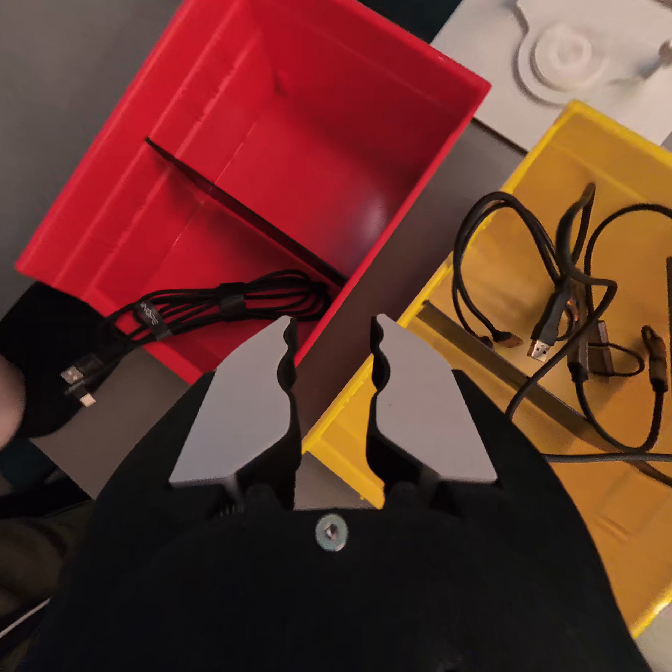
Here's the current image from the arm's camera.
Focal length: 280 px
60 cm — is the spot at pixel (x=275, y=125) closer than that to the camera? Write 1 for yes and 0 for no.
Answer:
1
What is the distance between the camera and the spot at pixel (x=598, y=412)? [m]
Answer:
0.254 m.
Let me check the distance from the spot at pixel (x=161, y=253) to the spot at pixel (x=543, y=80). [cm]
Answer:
40.1 cm.
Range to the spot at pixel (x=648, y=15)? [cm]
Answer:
25.3 cm.
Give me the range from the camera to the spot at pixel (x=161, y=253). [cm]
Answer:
29.4 cm.
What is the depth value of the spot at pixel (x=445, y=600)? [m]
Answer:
0.043 m.
